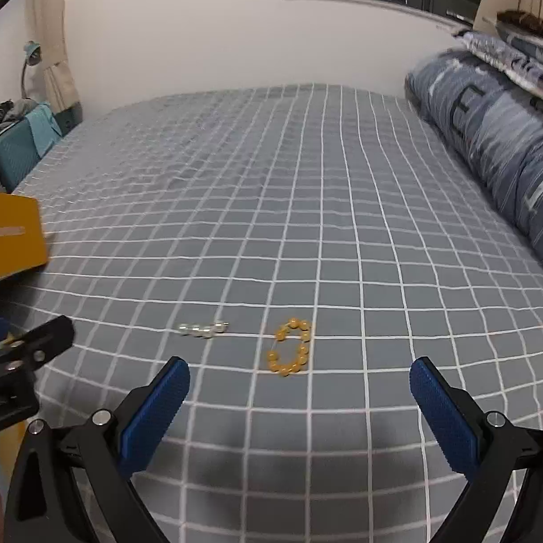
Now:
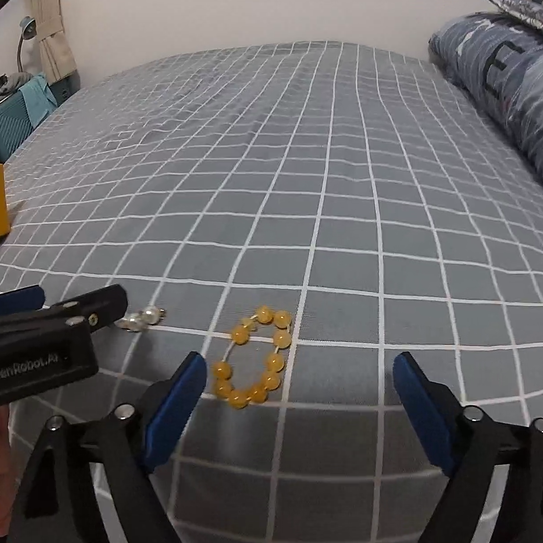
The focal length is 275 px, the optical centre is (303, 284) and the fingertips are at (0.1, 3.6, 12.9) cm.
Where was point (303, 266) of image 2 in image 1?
[313, 293]
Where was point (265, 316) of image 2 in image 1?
[293, 323]
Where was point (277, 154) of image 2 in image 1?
[284, 207]
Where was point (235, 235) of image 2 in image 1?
[265, 273]
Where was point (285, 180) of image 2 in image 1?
[293, 230]
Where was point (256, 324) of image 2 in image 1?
[289, 328]
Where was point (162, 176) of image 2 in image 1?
[197, 224]
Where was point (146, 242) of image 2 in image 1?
[200, 278]
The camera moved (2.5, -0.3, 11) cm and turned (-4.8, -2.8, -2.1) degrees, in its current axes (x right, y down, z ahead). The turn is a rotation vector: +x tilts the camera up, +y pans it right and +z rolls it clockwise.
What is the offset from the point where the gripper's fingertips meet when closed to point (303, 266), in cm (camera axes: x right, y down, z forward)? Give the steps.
Same point in image 1: (313, 293)
Lens distortion: small
Without the rotation = (313, 293) rotated by (4.8, 2.8, 2.1) degrees = (327, 271)
Disparity in x = 327 - 303 = 24 px
Pixels from centre = 327 - 303 = 24 px
Depth = (focal length * move right - pixels from centre * move ahead) / disparity = (275 * 2.5 - 24 * 11) / 24 = (687.5 - 264) / 24 = 423.5 / 24 = 17.6 cm
Right of the camera = (x - centre x) * depth / focal length = (303 - 303) * 17.6 / 275 = 0.0 cm
Down from the camera = (y - centre y) * depth / focal length = (266 - 284) * 17.6 / 275 = -1.2 cm
From the fingertips = (right, down, depth) - fingertips = (0.0, -1.2, 17.6) - (0.1, 3.6, 12.9) = (-0.1, -4.8, 4.7) cm
Between the fingers? no
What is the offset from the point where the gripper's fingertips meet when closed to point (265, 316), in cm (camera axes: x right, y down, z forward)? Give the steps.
Same point in image 1: (293, 323)
Lens distortion: small
Without the rotation = (293, 323) rotated by (4.8, 2.8, 2.1) degrees = (305, 300)
Disparity in x = 305 - 265 = 40 px
Pixels from centre = 305 - 303 = 2 px
Depth = (focal length * move right - pixels from centre * move ahead) / disparity = (275 * 2.5 - 2 * 11) / 40 = (687.5 - 22) / 40 = 665.5 / 40 = 16.6 cm
Right of the camera = (x - centre x) * depth / focal length = (265 - 303) * 16.6 / 275 = -2.3 cm
Down from the camera = (y - centre y) * depth / focal length = (316 - 284) * 16.6 / 275 = 1.9 cm
From the fingertips = (right, down, depth) - fingertips = (-2.3, 1.9, 16.6) - (0.1, 3.6, 12.9) = (-2.4, -1.7, 3.7) cm
Between the fingers? no
